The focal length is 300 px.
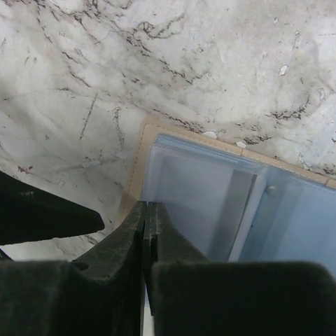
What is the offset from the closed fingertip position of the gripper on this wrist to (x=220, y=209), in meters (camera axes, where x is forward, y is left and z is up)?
(0.016, -0.037, -0.003)

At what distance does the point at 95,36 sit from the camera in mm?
180

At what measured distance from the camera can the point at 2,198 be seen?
11.7 centimetres

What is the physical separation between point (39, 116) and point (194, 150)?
11.3 cm

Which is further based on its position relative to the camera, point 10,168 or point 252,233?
point 10,168

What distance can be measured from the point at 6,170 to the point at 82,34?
11.6 centimetres

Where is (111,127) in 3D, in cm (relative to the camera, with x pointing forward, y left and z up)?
(18.7, 3.5, 2.5)

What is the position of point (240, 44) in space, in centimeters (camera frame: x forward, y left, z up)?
(15.3, -3.7, 6.2)

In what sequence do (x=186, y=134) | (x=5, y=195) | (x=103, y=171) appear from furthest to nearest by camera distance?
(x=103, y=171)
(x=186, y=134)
(x=5, y=195)

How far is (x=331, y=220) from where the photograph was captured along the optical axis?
14.7 centimetres

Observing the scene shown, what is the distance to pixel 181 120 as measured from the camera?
17.1 centimetres

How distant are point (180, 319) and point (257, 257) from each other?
0.146 m

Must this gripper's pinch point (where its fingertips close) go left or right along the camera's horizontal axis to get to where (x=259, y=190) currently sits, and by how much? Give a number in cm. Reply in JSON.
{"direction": "right", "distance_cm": 5.7}

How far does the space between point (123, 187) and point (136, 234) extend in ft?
0.310

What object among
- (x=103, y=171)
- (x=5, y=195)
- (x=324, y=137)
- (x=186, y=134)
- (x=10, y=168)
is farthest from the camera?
(x=10, y=168)

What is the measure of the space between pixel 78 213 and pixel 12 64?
13.6 centimetres

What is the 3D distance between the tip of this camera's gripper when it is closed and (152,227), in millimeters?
42

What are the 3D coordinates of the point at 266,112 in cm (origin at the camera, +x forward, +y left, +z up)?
(15.4, -5.0, 2.8)

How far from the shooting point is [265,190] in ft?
0.522

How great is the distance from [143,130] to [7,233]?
0.294ft

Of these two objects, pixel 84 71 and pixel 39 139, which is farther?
pixel 39 139

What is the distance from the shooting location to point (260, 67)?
0.152m

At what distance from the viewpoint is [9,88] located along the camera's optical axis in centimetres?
21.0

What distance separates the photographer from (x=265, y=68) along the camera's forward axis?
5.94 inches

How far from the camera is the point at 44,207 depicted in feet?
0.409

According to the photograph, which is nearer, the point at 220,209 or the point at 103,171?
the point at 220,209

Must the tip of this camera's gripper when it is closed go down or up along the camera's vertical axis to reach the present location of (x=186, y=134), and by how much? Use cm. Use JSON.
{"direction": "up", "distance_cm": 3.8}
